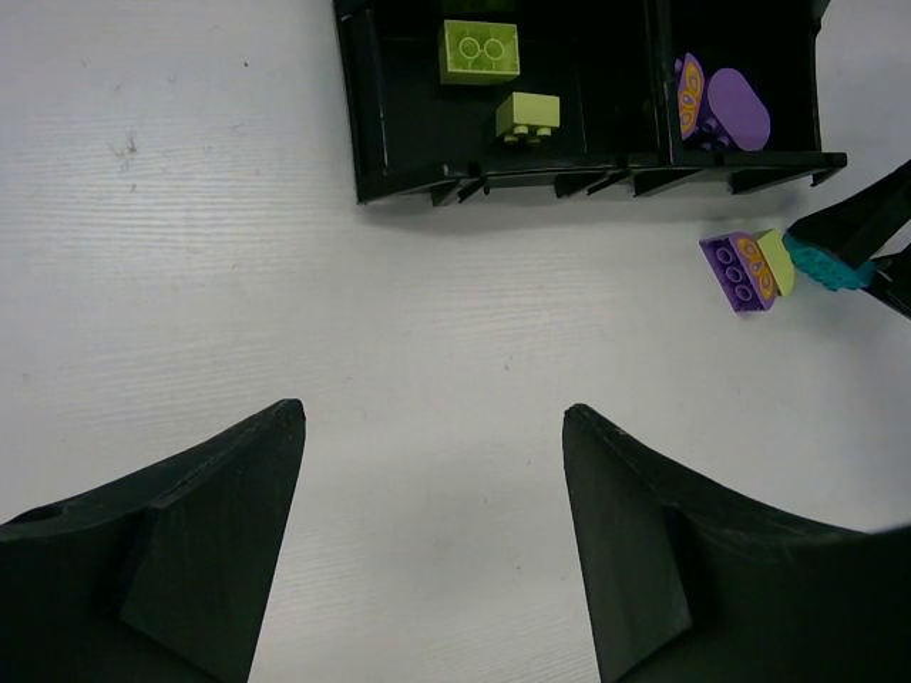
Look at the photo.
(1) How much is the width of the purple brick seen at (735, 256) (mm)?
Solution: 35 millimeters
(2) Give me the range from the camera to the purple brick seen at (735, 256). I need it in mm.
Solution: 403 millimeters
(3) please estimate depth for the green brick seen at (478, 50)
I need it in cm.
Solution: 34.5 centimeters
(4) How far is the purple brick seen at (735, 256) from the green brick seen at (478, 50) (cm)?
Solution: 23.2 centimeters
